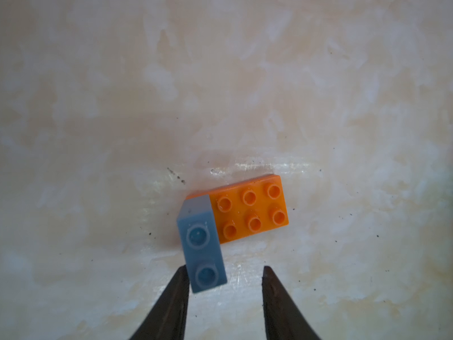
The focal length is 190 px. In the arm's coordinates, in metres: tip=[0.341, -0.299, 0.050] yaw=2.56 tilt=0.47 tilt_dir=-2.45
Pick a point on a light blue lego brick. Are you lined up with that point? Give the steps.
Light blue lego brick: at (201, 244)
Where the gripper would land: (225, 274)
Error right in the image ≈ -0.012 m
Error up in the image ≈ 0.021 m
Image right, in the arm's axes = (cos(yaw), sin(yaw)) = (cos(2.56), sin(2.56)) = (-0.836, 0.549)
Image up, in the arm's axes = (-sin(yaw), cos(yaw)) = (-0.549, -0.836)
Move = error right × image right + error up × image up = -0.012 × (-0.836, 0.549) + 0.021 × (-0.549, -0.836) = (-0.001, -0.024) m
Goal = tip + move = (0.341, -0.299) + (-0.001, -0.024) = (0.340, -0.323) m
Distance to move = √((-0.001)² + (-0.024)²) = 0.024 m
Lined up (within 0.02 m)? 0.024 ≥ 0.02, so no
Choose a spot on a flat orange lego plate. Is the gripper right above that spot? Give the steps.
Flat orange lego plate: at (251, 209)
Where the gripper would land: (225, 274)
Error right in the image ≈ 0.021 m
Error up in the image ≈ 0.023 m
Image right, in the arm's axes = (cos(yaw), sin(yaw)) = (cos(2.56), sin(2.56)) = (-0.836, 0.549)
Image up, in the arm's axes = (-sin(yaw), cos(yaw)) = (-0.549, -0.836)
Move = error right × image right + error up × image up = 0.021 × (-0.836, 0.549) + 0.023 × (-0.549, -0.836) = (-0.030, -0.008) m
Goal = tip + move = (0.341, -0.299) + (-0.030, -0.008) = (0.311, -0.307) m
Distance to move = √((-0.030)² + (-0.008)²) = 0.031 m
Lined up (within 0.02 m)? 0.031 ≥ 0.02, so no
